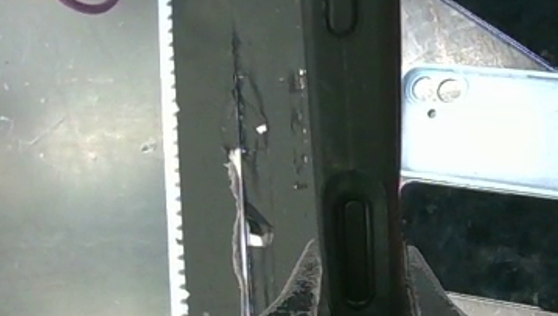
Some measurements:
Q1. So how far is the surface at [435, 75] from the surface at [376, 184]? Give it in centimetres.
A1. approx 36.5 centimetres

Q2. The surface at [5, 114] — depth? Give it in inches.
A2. The surface at [5, 114] sits about 24.2 inches away.

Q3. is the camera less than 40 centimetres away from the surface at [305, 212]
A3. no

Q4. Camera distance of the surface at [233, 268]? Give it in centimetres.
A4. That's 49.5 centimetres.

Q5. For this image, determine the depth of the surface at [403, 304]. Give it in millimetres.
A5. The camera is 100 millimetres from the surface at [403, 304].

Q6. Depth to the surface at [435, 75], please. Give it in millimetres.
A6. Somewhere near 440 millimetres.

